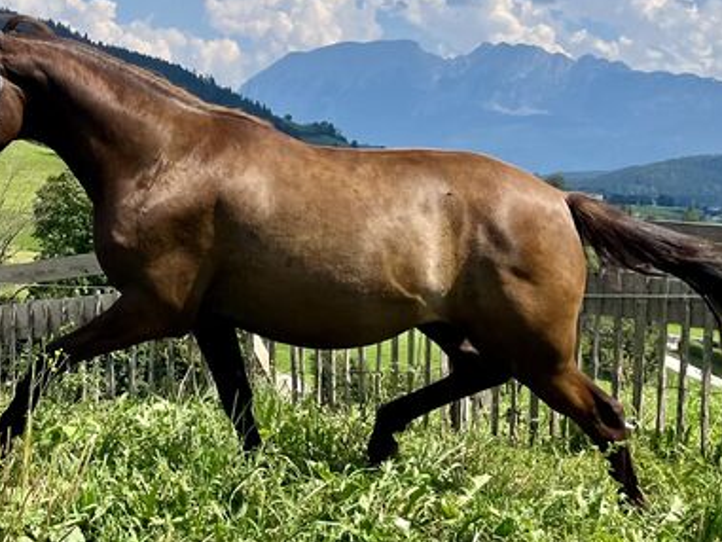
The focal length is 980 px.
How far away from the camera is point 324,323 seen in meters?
4.82

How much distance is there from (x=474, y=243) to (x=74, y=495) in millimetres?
2278

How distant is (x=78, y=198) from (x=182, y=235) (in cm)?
3821

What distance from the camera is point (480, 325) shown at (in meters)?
5.00

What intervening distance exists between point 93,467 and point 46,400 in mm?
1871

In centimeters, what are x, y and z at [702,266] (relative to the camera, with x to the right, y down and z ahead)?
(192, -3, 561)

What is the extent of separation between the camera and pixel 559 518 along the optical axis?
4.51 meters

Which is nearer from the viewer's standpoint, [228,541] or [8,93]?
[228,541]

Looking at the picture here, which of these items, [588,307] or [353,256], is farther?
[588,307]

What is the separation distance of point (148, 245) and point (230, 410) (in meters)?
1.10

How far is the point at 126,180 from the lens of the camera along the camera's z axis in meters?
4.70

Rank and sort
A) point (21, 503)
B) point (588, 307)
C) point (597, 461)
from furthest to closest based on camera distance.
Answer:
point (588, 307), point (597, 461), point (21, 503)

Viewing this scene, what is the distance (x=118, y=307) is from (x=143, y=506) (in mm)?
1113

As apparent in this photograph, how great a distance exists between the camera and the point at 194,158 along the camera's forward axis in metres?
4.76

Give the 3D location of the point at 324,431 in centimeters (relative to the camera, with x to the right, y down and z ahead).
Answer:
(-21, 90, 563)

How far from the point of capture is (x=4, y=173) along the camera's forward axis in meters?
73.2

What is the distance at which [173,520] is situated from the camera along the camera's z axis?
3.72 m

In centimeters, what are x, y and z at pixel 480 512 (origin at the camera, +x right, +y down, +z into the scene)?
(50, 101, 421)

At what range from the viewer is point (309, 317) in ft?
15.7

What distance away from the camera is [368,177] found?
4.89m

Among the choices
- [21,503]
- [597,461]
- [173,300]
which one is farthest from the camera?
[597,461]

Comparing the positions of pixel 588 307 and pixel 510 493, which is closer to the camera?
pixel 510 493

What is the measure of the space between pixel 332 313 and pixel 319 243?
353mm
